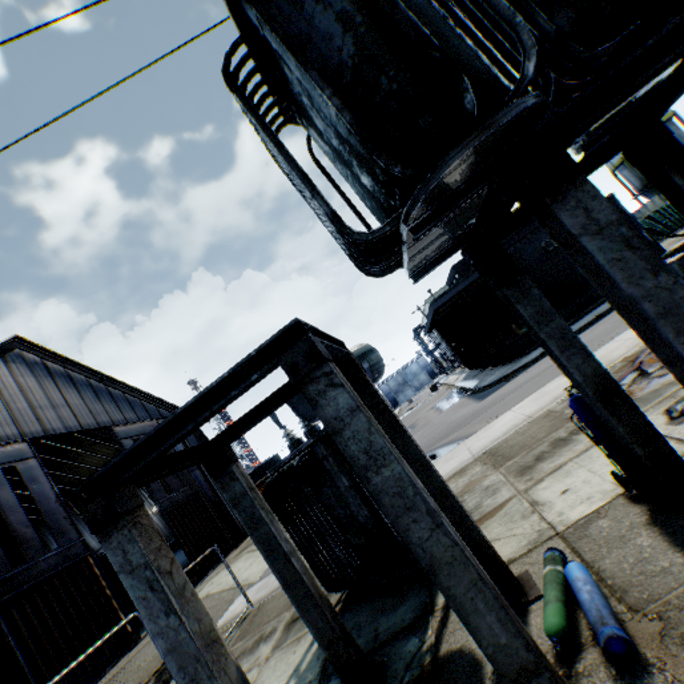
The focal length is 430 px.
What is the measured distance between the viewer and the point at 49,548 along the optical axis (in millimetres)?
34821

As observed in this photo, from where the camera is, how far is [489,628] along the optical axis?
2.89m

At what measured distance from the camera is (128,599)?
23110 mm

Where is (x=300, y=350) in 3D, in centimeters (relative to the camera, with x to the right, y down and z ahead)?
(-33, 8, 327)

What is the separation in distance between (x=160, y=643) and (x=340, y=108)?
4365mm

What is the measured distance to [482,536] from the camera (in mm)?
4941

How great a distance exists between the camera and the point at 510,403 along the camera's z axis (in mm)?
16541

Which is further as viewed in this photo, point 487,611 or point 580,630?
point 580,630

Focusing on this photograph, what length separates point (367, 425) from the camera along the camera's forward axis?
315cm

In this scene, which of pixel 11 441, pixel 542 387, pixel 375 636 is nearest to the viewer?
pixel 375 636

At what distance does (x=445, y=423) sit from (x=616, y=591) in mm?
19217

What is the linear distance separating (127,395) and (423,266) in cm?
2869

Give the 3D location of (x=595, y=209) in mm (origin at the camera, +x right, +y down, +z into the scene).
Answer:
(1731, -898, 3029)

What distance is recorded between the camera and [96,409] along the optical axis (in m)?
25.2

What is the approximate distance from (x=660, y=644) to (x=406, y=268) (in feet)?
13.1

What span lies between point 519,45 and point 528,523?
6013 mm

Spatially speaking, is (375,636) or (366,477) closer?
(366,477)

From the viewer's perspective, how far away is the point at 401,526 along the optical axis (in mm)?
3046

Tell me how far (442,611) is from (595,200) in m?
5.32

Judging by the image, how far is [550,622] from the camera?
389 cm

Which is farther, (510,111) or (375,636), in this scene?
(375,636)

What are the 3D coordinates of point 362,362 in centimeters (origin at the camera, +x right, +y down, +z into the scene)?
(34, 37, 731)

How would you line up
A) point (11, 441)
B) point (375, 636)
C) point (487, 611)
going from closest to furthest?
point (487, 611) < point (375, 636) < point (11, 441)
